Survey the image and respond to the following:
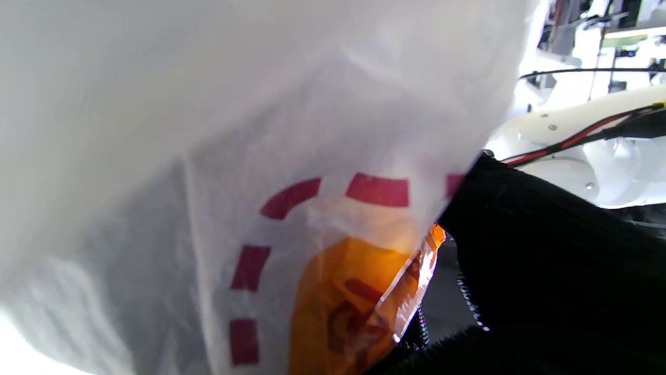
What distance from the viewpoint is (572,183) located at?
0.855 ft

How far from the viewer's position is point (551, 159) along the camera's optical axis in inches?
10.30

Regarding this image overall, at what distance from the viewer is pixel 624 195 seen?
25.7 cm

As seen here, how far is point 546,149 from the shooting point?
261 mm

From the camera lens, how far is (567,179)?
26.1 centimetres

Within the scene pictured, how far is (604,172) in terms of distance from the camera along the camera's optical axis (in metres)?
0.255

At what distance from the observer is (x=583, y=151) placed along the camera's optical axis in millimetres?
254

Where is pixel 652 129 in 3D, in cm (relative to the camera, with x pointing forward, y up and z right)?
(21.8, 4.6, 25.8)

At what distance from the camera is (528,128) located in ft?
0.908

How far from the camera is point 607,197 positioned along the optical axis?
0.851ft
